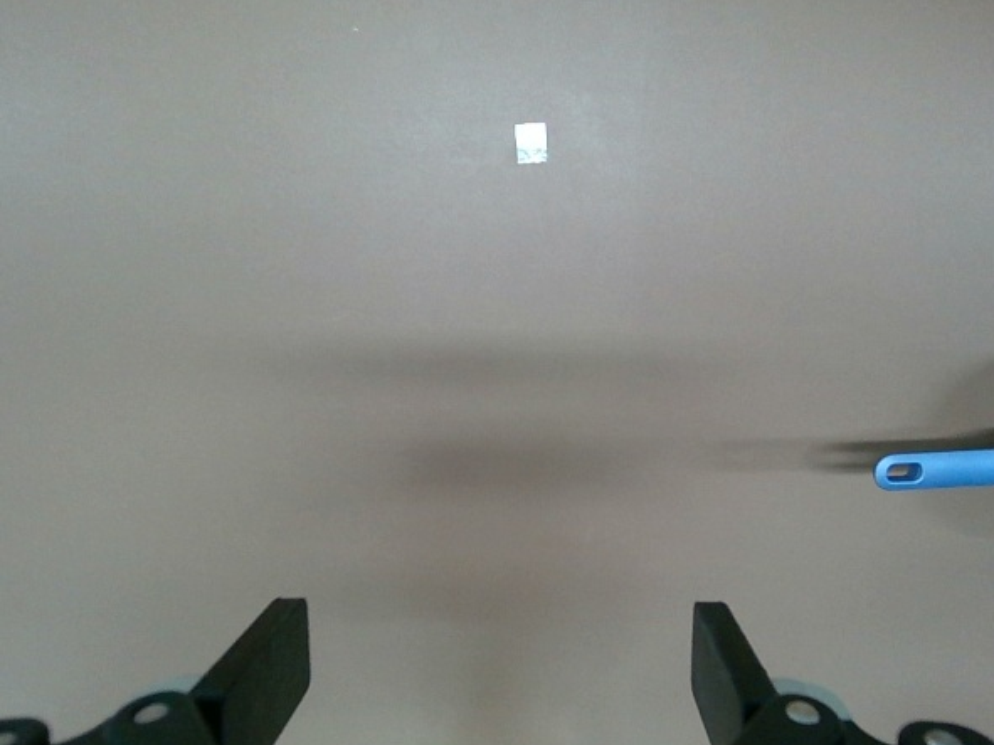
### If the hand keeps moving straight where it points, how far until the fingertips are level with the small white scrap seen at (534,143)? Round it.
38 centimeters

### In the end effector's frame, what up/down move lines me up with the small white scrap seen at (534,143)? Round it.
up by 21 centimeters

